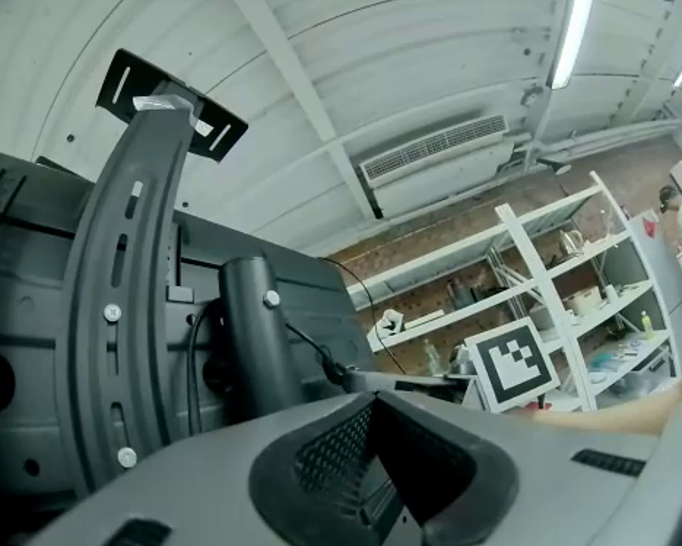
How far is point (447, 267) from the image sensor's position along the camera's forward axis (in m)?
1.79

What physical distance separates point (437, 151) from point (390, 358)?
1.83 meters

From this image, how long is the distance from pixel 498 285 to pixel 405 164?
53.76 inches

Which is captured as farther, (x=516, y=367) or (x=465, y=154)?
(x=465, y=154)

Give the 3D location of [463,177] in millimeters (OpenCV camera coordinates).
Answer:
(1124, -924, 1818)

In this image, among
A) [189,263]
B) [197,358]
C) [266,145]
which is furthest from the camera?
[266,145]

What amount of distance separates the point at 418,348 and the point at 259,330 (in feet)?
6.48

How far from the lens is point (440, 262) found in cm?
152.0

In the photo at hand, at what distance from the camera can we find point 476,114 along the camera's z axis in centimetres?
152.9

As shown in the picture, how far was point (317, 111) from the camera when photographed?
1181mm

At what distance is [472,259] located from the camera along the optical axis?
5.999 feet

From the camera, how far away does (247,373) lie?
0.489ft

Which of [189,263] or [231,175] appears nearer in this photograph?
[189,263]

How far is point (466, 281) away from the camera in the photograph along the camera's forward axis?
1.86 metres

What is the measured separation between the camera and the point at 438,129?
1.66 meters

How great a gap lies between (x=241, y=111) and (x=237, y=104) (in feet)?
0.19

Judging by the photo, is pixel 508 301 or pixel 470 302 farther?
pixel 508 301

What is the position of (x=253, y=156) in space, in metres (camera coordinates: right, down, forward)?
(-0.663, -0.863, 1.541)

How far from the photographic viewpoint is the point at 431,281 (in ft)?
6.53

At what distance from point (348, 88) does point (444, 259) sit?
1353 millimetres

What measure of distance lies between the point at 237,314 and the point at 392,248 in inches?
85.94

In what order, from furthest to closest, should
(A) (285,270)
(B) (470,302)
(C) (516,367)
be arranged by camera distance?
(B) (470,302) → (A) (285,270) → (C) (516,367)

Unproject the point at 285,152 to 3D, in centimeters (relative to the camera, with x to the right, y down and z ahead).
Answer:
(-43.3, -91.2, 158.7)
